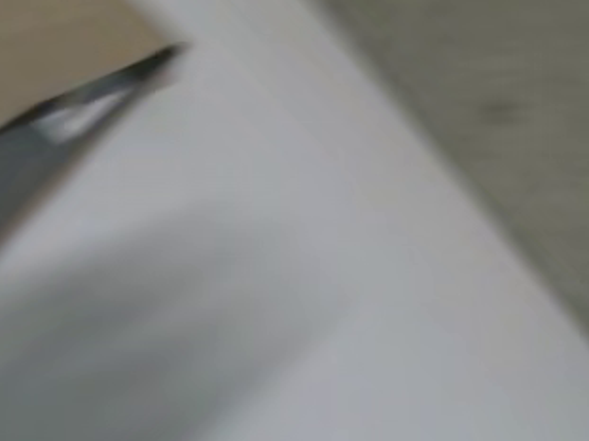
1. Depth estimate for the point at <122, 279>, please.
It's roughly 33.1 cm from the lens.
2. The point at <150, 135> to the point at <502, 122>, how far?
roughly 37.4 cm
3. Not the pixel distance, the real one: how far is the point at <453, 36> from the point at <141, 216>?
I get 40.8 cm.
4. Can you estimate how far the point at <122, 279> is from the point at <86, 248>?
~2.0 cm
